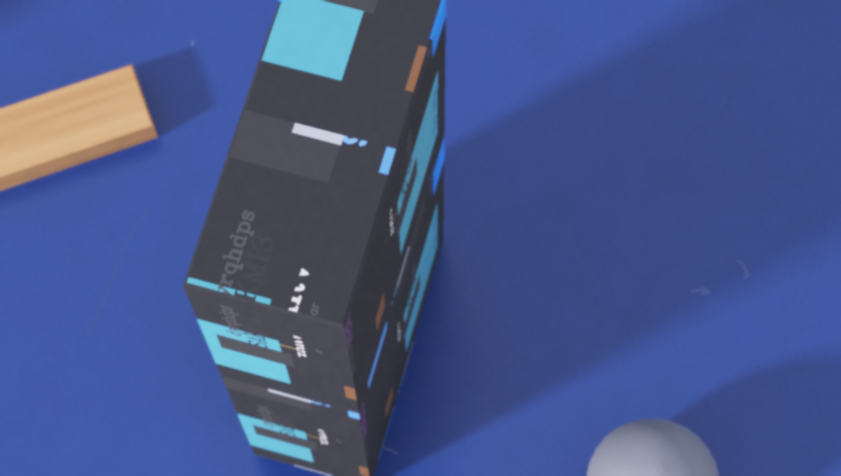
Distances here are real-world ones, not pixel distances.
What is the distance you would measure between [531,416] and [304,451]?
0.076 m

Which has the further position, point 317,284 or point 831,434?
point 831,434

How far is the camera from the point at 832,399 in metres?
0.591

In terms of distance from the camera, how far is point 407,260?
0.511m

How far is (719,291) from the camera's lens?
602mm

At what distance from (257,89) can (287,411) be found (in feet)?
0.371

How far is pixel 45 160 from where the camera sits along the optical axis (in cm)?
60.6

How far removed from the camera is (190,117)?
0.623 meters

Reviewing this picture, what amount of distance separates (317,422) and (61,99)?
163mm

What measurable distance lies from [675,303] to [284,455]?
13.5 centimetres

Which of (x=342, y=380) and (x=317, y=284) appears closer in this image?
(x=317, y=284)

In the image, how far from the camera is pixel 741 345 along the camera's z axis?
1.957 feet

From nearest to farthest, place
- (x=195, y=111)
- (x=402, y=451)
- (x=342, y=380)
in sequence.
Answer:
(x=342, y=380)
(x=402, y=451)
(x=195, y=111)

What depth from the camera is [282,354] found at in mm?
453

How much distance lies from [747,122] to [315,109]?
231 millimetres

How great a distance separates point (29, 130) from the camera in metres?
0.610

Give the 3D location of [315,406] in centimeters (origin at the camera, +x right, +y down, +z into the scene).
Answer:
(-2.8, 4.5, 49.6)

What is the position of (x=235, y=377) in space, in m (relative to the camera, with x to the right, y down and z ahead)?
(-0.048, 0.036, 0.491)

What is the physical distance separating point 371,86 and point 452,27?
0.204 metres

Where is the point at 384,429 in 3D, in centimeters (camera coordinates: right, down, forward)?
(-1.1, 5.9, 57.6)

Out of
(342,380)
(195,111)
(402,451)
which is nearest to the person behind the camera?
(342,380)

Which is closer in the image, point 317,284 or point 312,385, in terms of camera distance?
point 317,284

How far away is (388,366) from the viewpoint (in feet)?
1.759
